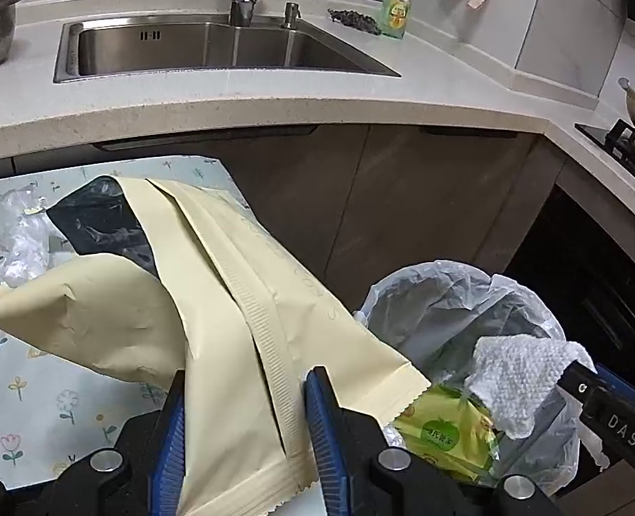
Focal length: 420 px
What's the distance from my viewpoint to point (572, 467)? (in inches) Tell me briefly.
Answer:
Point (572, 467) appears at a camera distance of 11.0 inches.
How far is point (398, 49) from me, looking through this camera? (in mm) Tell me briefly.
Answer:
The z-distance from the camera to point (398, 49) is 898 millimeters.
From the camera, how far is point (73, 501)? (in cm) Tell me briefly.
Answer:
The camera is separated from point (73, 501) by 5.6 centimeters.
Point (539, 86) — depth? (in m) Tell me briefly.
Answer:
Point (539, 86) is at a depth of 0.938 meters.
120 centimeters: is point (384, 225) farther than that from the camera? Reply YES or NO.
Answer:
NO
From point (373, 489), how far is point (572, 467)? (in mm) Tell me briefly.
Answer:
Point (373, 489) and point (572, 467) are 323 millimeters apart.
